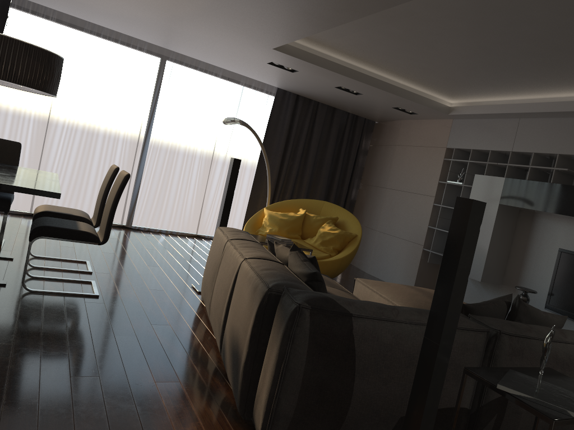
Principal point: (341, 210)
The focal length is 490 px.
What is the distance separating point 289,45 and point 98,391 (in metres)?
4.03

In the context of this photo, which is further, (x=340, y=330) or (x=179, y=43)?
(x=179, y=43)

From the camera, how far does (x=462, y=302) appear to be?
194cm

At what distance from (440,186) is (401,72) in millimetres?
1838

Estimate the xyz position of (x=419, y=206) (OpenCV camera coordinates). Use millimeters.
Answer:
(1119, -54, 7092)

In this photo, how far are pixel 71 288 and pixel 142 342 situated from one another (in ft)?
3.75

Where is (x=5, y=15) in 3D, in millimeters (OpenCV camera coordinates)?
(-3822, -2217, 5624)

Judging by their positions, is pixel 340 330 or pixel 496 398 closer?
pixel 340 330

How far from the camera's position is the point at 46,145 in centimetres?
624

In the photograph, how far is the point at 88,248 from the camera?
525 centimetres

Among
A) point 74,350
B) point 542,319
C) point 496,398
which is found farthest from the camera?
point 542,319

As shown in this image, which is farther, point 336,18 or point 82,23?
point 82,23

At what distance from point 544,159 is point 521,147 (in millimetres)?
288

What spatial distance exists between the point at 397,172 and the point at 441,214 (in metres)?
1.24

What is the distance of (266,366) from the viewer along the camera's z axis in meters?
2.23

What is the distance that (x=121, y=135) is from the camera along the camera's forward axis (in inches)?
265

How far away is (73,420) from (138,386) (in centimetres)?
43

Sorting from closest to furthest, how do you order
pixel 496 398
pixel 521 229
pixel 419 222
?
pixel 496 398
pixel 521 229
pixel 419 222

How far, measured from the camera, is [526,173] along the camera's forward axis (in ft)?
19.8

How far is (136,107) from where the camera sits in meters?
6.76

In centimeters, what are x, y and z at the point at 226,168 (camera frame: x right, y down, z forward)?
(-179, -64, 767)

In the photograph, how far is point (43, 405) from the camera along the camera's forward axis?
213cm

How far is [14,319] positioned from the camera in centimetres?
297
